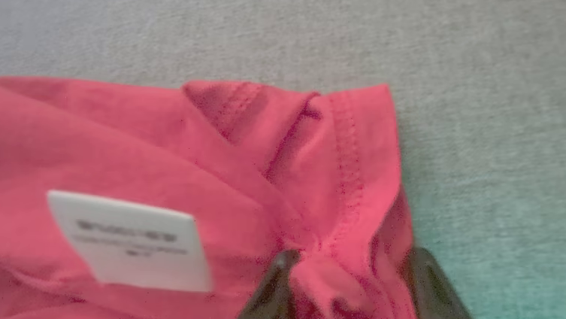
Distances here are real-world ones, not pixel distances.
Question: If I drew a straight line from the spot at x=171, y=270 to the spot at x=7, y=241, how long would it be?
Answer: Approx. 5.8 cm

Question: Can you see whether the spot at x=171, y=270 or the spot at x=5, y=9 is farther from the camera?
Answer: The spot at x=5, y=9

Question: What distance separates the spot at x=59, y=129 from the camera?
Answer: Approx. 12.5 cm

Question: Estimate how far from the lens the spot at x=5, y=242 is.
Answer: Approx. 11.5 cm

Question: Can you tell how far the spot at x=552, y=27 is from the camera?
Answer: Approx. 11.6 cm

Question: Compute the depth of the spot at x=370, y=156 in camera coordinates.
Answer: Approx. 10.3 cm

